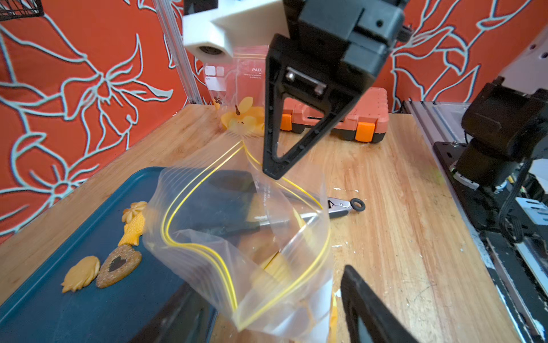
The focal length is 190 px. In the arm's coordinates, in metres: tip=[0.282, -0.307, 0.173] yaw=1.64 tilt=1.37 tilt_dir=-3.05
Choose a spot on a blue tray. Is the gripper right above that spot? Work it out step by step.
Blue tray: pixel (94, 315)
Spot straight below the gripper: below the picture
Error right in the picture: about -0.233 m
Error up in the picture: about 0.032 m
Picture right, in the arm's axes = (cos(yaw), sin(yaw)) = (cos(1.64), sin(1.64)) = (-0.069, 0.998)
Picture up, in the arm's axes = (-sin(yaw), cos(yaw)) = (-0.998, -0.069)
Move = error right * picture right + error up * picture up = -0.233 * (-0.069, 0.998) + 0.032 * (-0.998, -0.069) = (-0.016, -0.235) m
New position = tip + move = (0.282, -0.307) + (-0.016, -0.235) = (0.266, -0.542) m
Distance to move = sqrt((-0.016)^2 + (-0.235)^2) = 0.236 m
Lined up (within 0.02 m)? 0.236 >= 0.02, so no
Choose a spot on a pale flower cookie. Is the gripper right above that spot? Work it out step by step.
Pale flower cookie: pixel (80, 275)
Spot straight below the gripper: below the picture
Error right in the picture: about -0.268 m
Error up in the picture: about 0.068 m
Picture right, in the arm's axes = (cos(yaw), sin(yaw)) = (cos(1.64), sin(1.64)) = (-0.069, 0.998)
Picture up, in the arm's axes = (-sin(yaw), cos(yaw)) = (-0.998, -0.069)
Move = error right * picture right + error up * picture up = -0.268 * (-0.069, 0.998) + 0.068 * (-0.998, -0.069) = (-0.049, -0.272) m
New position = tip + move = (0.282, -0.307) + (-0.049, -0.272) = (0.233, -0.579) m
Distance to move = sqrt((-0.049)^2 + (-0.272)^2) = 0.276 m
Lined up (within 0.02 m)? 0.276 >= 0.02, so no
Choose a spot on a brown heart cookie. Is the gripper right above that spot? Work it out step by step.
Brown heart cookie: pixel (122, 261)
Spot straight below the gripper: below the picture
Error right in the picture: about -0.226 m
Error up in the picture: about 0.085 m
Picture right, in the arm's axes = (cos(yaw), sin(yaw)) = (cos(1.64), sin(1.64)) = (-0.069, 0.998)
Picture up, in the arm's axes = (-sin(yaw), cos(yaw)) = (-0.998, -0.069)
Move = error right * picture right + error up * picture up = -0.226 * (-0.069, 0.998) + 0.085 * (-0.998, -0.069) = (-0.069, -0.231) m
New position = tip + move = (0.282, -0.307) + (-0.069, -0.231) = (0.213, -0.538) m
Distance to move = sqrt((-0.069)^2 + (-0.231)^2) = 0.241 m
Lined up (within 0.02 m)? 0.241 >= 0.02, so no
